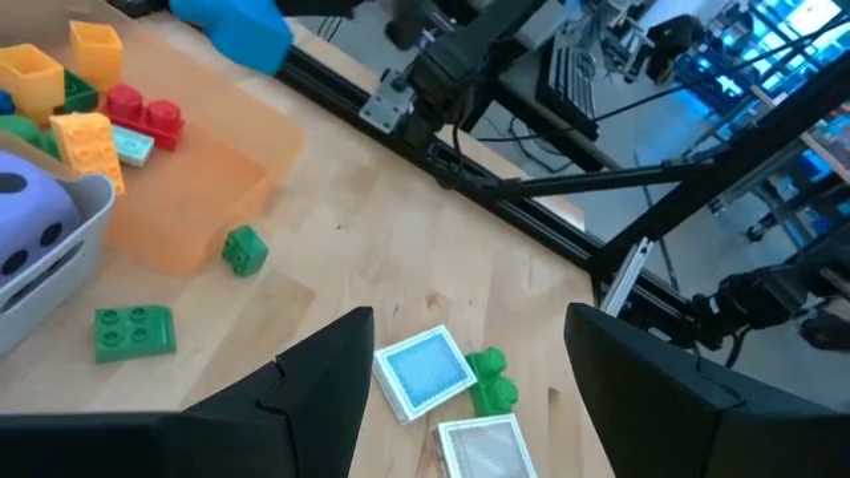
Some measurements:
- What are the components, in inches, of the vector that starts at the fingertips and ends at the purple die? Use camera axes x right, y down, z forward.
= (-9.4, -1.4, 5.6)
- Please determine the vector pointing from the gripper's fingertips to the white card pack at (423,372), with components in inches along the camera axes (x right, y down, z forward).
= (-0.6, 3.9, 11.2)
